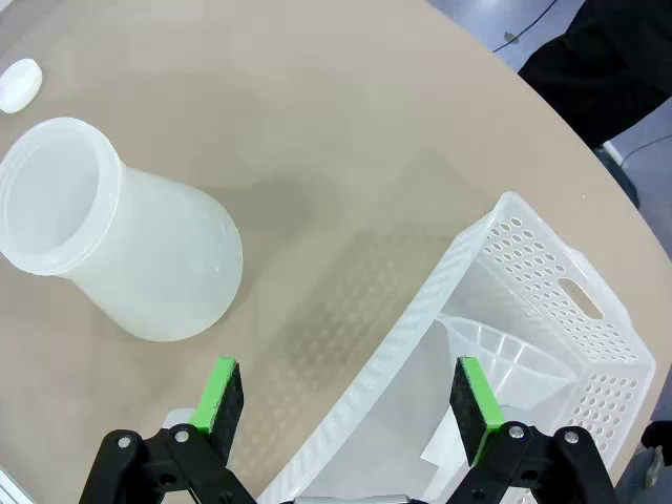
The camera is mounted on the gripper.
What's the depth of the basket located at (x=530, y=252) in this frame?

0.246 meters.

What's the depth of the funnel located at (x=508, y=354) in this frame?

0.286 meters.

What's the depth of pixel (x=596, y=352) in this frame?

0.282 meters.

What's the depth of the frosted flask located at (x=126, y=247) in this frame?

0.110 meters.

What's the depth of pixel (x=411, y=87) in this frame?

0.302 meters.

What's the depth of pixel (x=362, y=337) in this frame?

0.268 meters.

